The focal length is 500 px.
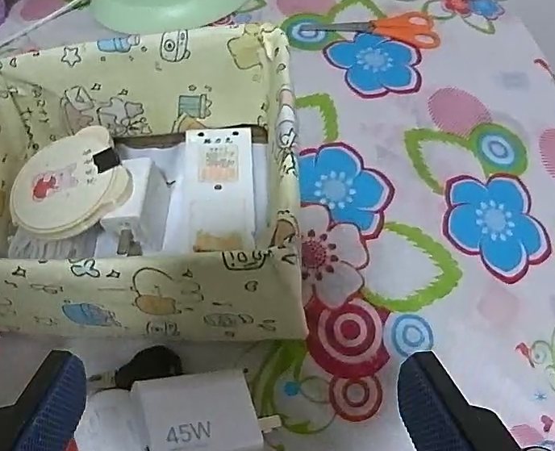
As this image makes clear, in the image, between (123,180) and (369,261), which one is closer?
(123,180)

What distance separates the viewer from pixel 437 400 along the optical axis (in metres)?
0.095

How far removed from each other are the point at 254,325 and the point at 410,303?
10.2 cm

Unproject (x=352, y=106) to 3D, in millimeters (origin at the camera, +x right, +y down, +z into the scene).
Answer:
(58, -91, 373)

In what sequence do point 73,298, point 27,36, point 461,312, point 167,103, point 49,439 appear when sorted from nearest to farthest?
1. point 49,439
2. point 73,298
3. point 461,312
4. point 167,103
5. point 27,36

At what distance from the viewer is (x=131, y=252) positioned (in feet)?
0.939

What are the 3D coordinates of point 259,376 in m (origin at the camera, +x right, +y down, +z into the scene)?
(-0.009, 0.084, 0.269)

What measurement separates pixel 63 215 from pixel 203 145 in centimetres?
10.2

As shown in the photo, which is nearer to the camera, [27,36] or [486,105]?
[486,105]

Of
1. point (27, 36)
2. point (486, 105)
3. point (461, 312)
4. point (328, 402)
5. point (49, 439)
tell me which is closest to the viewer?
point (49, 439)

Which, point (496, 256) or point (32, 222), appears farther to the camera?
point (496, 256)

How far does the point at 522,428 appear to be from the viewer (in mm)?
246

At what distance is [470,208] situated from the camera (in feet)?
1.063

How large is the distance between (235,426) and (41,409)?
0.156 meters

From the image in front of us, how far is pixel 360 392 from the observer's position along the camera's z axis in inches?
10.32

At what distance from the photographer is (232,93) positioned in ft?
1.008

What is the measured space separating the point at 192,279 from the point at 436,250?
0.174 meters

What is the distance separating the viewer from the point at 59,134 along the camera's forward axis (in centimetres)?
32.5

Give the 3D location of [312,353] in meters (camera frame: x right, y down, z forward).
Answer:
(0.020, 0.073, 0.275)

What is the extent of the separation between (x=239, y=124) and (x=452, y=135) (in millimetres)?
160

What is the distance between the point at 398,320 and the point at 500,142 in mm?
172

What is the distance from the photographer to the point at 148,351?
0.273m

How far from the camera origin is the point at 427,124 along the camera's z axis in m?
0.363
